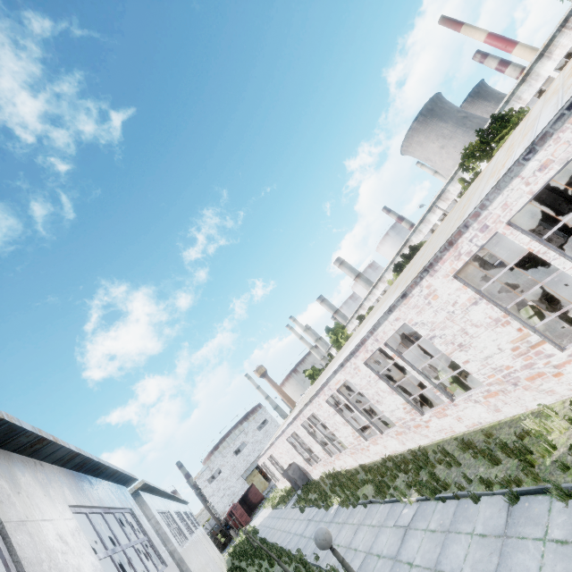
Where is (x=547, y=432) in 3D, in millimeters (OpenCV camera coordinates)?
(6713, 3752, 7344)

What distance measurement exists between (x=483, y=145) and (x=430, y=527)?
21.7 m

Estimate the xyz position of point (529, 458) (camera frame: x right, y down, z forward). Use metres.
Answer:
(6.01, 4.24, 7.05)

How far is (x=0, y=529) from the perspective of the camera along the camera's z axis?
3.41m

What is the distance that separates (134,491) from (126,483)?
2.34 meters

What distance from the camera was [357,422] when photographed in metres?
29.3

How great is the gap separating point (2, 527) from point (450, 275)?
1000cm

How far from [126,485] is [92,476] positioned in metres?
3.98

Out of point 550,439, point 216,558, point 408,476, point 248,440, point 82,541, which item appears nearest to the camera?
point 82,541

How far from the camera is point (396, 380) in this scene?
2791 centimetres

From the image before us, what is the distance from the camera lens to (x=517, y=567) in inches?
221

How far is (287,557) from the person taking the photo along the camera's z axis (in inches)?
651

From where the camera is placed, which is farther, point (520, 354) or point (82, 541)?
point (520, 354)

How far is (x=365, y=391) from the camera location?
1406 cm

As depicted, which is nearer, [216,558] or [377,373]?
[377,373]

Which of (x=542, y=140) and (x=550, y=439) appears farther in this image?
(x=550, y=439)

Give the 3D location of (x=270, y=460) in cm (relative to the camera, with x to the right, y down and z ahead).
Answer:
(-196, 2188, 3581)

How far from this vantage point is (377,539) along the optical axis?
10.5 m

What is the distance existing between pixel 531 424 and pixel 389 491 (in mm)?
7272

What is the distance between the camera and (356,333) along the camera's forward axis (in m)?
18.2

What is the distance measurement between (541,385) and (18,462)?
12.1m

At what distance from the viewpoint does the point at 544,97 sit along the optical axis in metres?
8.31

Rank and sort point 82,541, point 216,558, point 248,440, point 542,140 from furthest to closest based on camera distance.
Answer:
1. point 248,440
2. point 216,558
3. point 542,140
4. point 82,541
